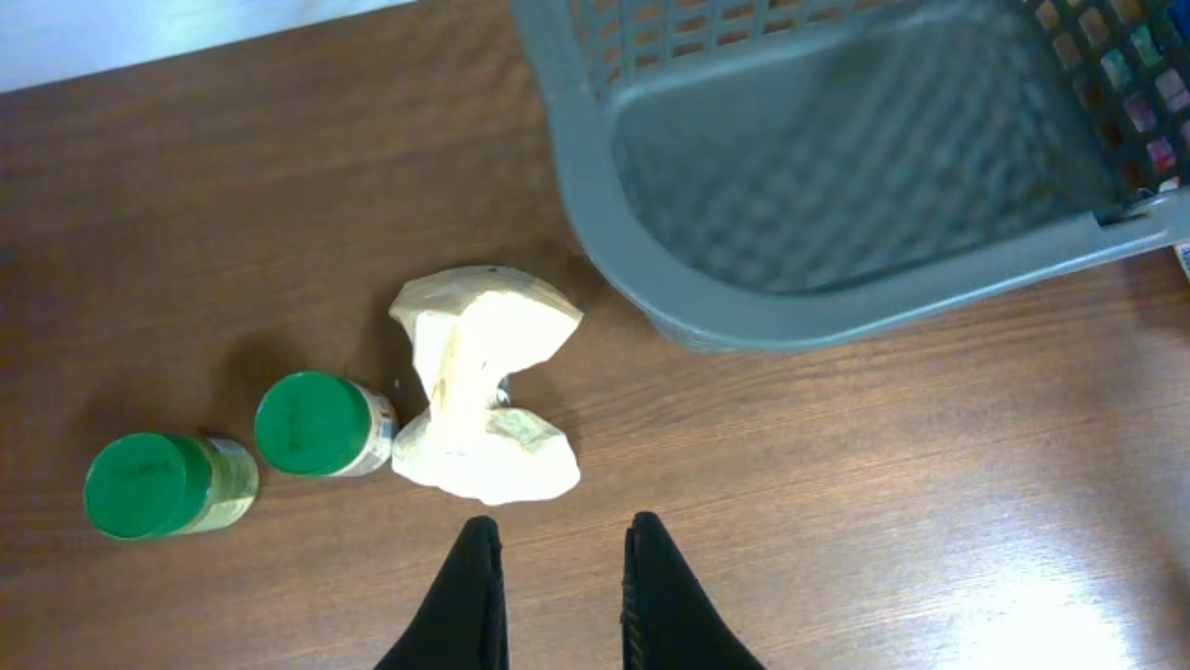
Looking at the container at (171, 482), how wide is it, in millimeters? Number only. 61
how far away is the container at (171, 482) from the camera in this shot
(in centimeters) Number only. 37.3
